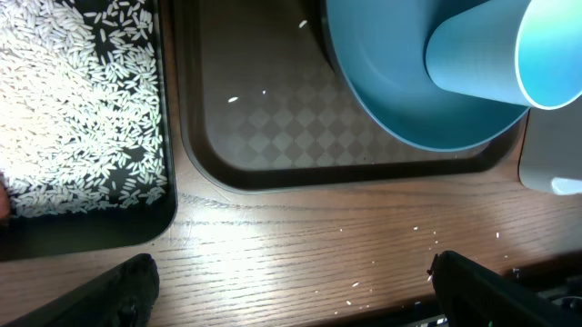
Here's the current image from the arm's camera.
Which is farther from the tips of the gripper's fingers, the black tray @ x=292, y=137 or the rice @ x=79, y=99?
Answer:
the rice
Assuming the camera doesn't move, which way should the cup @ x=504, y=50 be pushed sideways so it sits in the horizontal centre of the image?
Answer:
left
To get the cup @ x=504, y=50 to the black tray @ x=292, y=137, which way does it have to go in the frame: down or up?
Answer:
down
